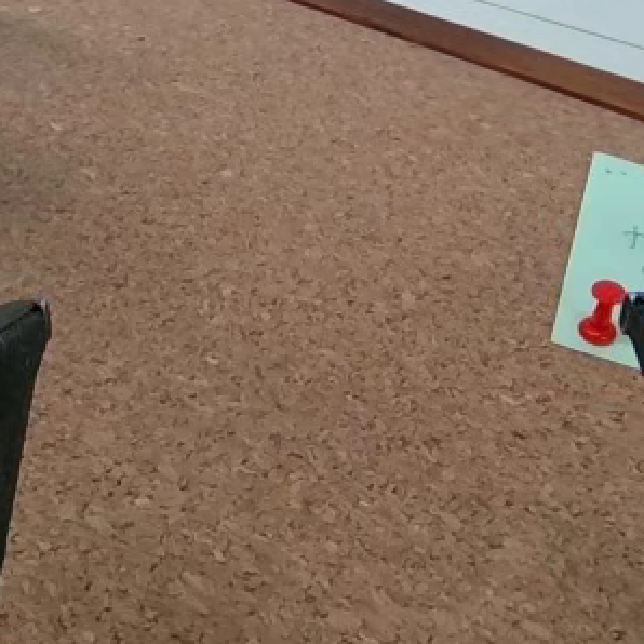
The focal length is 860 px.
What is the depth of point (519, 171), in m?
0.225
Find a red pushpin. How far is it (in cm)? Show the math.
Pixel: (597, 329)
Endpoints: (595, 345), (608, 281)
Size in pixels = sqrt((608 - 595)^2 + (345 - 281)^2) = 65 px
Real size ≈ 1.4 cm
Depth = focal length * real size / size in pixels = 860 * 1.4 / 65 = 18.5 cm
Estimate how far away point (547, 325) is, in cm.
18.2
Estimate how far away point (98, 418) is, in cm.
16.1
